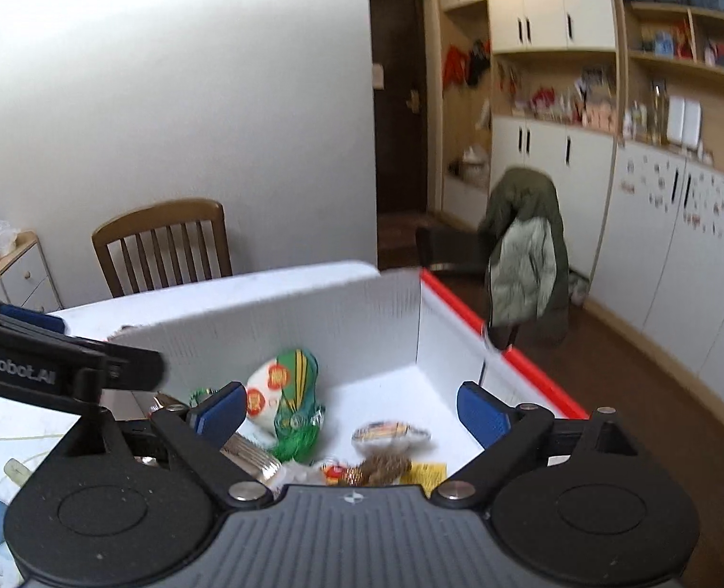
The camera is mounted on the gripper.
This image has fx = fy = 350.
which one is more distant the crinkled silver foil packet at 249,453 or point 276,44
The more distant is point 276,44.
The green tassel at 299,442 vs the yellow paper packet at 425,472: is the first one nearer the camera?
No
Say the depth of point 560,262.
Roughly 105.0 centimetres.
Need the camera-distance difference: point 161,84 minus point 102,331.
Around 42.6 centimetres deeper.
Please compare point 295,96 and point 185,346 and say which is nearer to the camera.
Point 185,346, it seems.
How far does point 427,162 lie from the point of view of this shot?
Its depth is about 294.3 centimetres.
